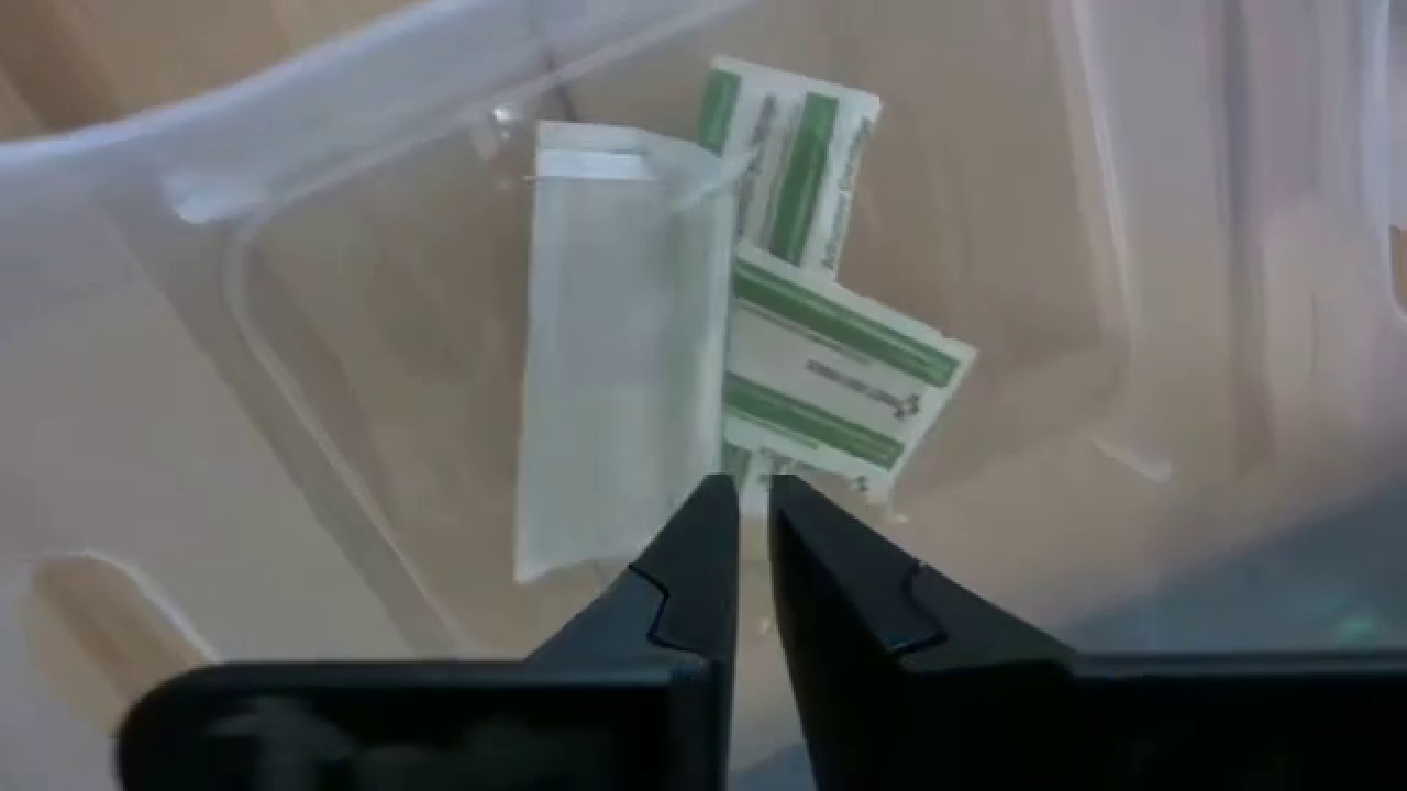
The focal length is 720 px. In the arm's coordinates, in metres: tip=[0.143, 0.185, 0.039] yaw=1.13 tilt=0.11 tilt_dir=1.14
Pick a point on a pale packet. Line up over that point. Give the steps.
Pale packet: pixel (621, 341)
Spot straight below the gripper: (730, 412)
Gap right in the image ≈ -0.022 m
Gap up in the image ≈ 0.017 m
Image right, in the arm's axes = (cos(yaw), sin(yaw)) = (cos(1.13), sin(1.13)) = (0.427, 0.904)
Image up, in the arm's axes = (-sin(yaw), cos(yaw)) = (-0.904, 0.427)
Move = gap right * image right + gap up * image up = -0.022 * (0.427, 0.904) + 0.017 * (-0.904, 0.427) = (-0.025, -0.013) m
Goal = tip + move = (0.143, 0.185) + (-0.025, -0.013) = (0.118, 0.172) m
Length of the move = sqrt((-0.025)^2 + (-0.013)^2) = 0.028 m
Already lined up (within 0.02 m)? 0.028 >= 0.02, so no
